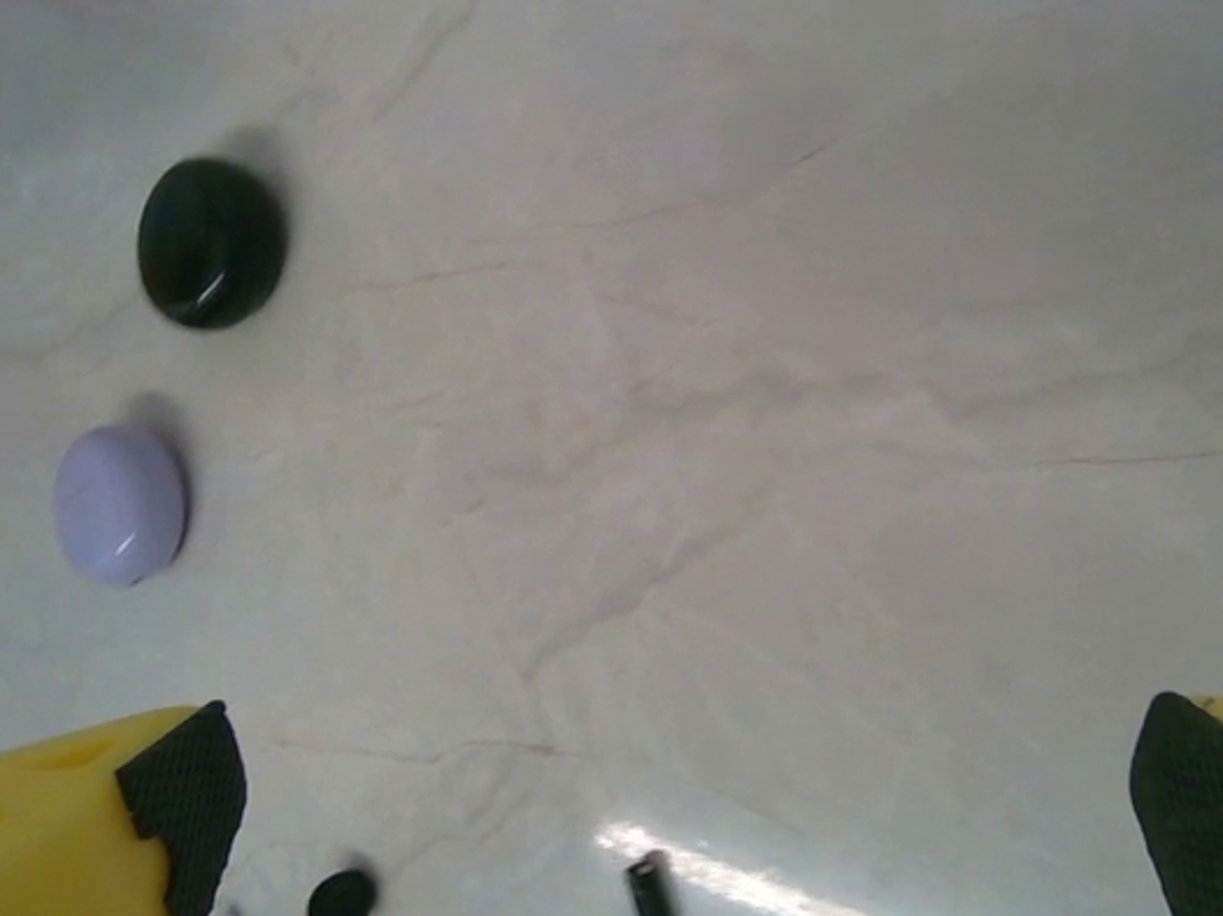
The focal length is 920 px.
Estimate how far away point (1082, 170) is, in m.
0.149
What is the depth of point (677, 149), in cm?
19.0
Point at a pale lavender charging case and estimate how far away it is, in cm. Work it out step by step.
Pixel: (119, 484)
Opposite edges: (119, 426), (119, 584)
Size in pixels = 584 - 426 = 158 px
True size ≈ 4.7 cm
Depth = focal length × true size / size in pixels = 920 × 4.7 / 158 = 27.4 cm
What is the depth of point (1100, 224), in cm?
14.7
